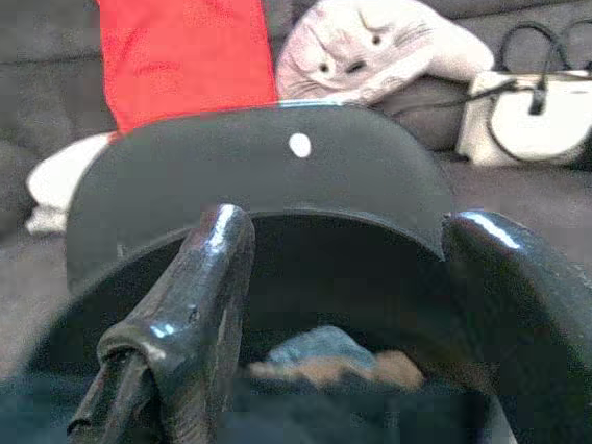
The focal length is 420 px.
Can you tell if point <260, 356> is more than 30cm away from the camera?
yes

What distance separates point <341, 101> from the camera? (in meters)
~0.928m

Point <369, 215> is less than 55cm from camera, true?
yes

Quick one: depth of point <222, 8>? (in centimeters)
~91.8cm

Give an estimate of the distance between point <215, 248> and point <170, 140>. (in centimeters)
~42.1cm

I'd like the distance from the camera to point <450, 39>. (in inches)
~35.6in

